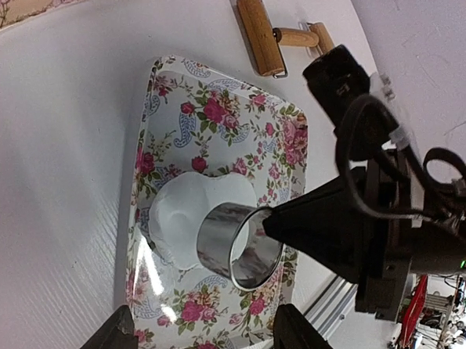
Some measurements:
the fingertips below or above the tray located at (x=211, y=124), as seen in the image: below
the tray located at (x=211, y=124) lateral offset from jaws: right: 1 mm
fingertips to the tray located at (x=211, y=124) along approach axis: 197 mm
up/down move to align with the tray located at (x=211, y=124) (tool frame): up: 28 mm
